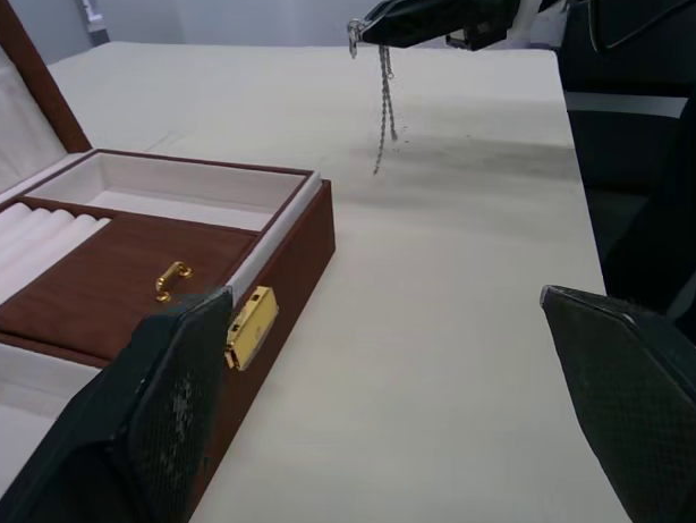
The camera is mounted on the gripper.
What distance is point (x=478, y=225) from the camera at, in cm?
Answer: 30.4 cm
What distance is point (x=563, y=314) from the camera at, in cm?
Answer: 9.1 cm
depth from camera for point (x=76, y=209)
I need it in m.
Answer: 0.238 m
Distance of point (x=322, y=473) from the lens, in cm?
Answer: 17.4 cm
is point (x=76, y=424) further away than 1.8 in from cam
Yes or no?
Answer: Yes
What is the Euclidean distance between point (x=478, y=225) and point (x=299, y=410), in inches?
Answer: 7.0 in
